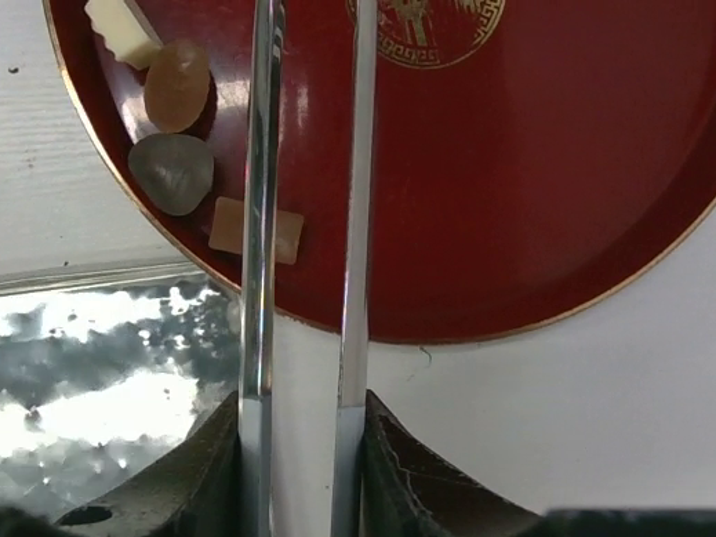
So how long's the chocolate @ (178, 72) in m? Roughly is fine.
0.04 meters
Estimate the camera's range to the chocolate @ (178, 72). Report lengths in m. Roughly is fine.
0.23 meters
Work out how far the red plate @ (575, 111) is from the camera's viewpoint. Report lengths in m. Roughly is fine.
0.26 meters
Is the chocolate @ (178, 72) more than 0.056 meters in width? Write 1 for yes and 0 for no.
0
